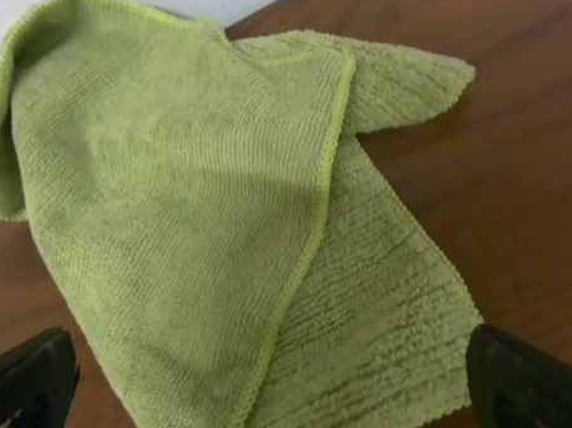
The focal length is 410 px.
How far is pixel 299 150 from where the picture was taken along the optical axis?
0.164 meters

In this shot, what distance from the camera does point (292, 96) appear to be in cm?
17.1

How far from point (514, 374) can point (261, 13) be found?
21.8cm

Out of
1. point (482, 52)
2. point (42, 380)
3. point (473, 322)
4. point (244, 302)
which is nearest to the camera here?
point (42, 380)

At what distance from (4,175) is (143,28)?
100 millimetres

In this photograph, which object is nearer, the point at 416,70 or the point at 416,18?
the point at 416,70

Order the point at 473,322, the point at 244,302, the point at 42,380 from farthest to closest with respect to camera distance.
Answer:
the point at 244,302
the point at 473,322
the point at 42,380

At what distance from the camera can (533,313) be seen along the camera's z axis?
0.132m

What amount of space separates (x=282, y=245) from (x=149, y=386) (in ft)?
0.235

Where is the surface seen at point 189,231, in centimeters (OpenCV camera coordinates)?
(-4.1, 0.7, 17.2)

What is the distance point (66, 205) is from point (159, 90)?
6.6 centimetres

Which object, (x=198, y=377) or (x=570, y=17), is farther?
(x=570, y=17)

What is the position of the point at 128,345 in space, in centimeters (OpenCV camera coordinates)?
(-6.0, 5.0, 15.3)

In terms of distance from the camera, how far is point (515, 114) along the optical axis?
0.163m

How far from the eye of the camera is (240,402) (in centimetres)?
14.1

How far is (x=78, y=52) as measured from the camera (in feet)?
0.642

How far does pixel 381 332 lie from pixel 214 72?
0.128 metres

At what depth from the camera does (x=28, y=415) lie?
80mm

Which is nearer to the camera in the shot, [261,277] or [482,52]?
[261,277]

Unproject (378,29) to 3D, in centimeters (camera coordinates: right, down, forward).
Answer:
(4.5, -9.0, 20.1)

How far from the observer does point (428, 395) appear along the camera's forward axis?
0.128 meters

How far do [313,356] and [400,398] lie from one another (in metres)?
0.030

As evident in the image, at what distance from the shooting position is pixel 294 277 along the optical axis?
0.155 meters
